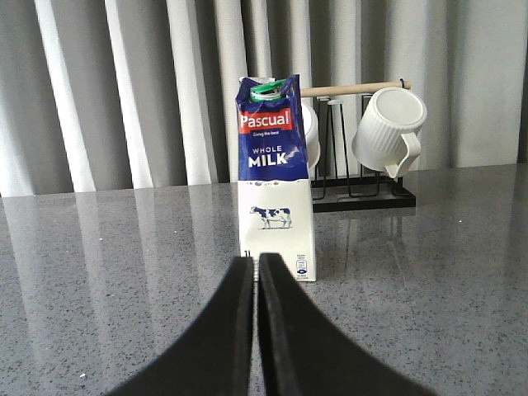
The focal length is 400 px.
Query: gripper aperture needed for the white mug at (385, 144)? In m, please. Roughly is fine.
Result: 0.08
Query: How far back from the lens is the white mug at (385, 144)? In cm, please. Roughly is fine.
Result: 55
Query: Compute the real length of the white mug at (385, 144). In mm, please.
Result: 120
